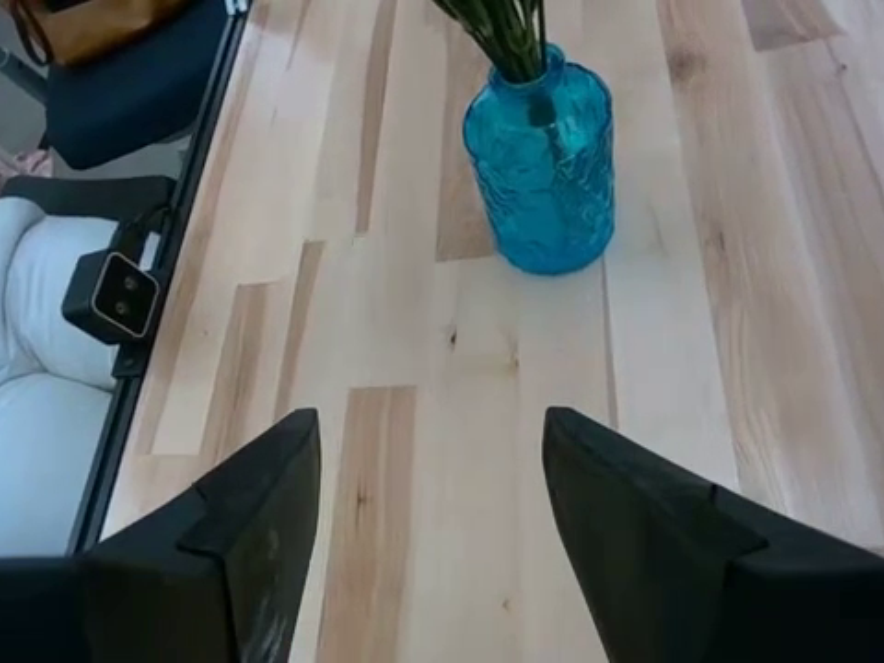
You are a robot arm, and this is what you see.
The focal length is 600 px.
Jaw opening for the blue vase?
[A] 0.4 inches
[B] 2.3 inches
[C] 0.7 inches
[D] 1.2 inches
B
